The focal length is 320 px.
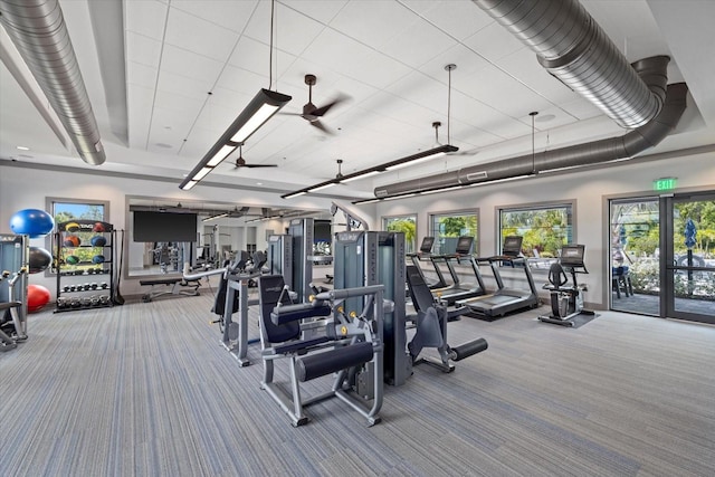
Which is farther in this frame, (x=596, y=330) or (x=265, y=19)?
(x=596, y=330)

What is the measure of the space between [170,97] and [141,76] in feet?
1.80

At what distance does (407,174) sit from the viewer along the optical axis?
9039 millimetres

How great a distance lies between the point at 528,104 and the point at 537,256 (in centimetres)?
443

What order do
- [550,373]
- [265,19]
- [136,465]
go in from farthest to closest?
1. [550,373]
2. [265,19]
3. [136,465]

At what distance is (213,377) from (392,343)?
1847 millimetres

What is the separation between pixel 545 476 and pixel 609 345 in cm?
323

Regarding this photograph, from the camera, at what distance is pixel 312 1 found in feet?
8.38

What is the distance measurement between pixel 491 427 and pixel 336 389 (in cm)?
129

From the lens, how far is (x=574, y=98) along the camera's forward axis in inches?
166

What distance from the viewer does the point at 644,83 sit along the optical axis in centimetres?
304

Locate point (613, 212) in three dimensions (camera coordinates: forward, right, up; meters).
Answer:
(6.58, 5.25, 0.53)

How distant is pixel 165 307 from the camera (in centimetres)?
661

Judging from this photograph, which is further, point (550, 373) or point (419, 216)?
point (419, 216)

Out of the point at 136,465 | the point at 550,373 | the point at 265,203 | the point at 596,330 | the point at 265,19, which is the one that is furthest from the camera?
the point at 265,203

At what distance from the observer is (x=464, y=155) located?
7008 millimetres

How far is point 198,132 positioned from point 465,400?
5.62m

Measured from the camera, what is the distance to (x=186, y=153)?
6922 mm

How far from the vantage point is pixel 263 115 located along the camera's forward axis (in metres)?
2.91

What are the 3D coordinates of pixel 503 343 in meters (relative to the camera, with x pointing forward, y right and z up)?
(4.35, 1.97, -1.42)

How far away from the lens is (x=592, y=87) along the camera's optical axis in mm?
2619

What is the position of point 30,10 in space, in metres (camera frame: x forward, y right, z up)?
(1.90, -1.93, 1.34)

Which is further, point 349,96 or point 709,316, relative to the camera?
point 709,316
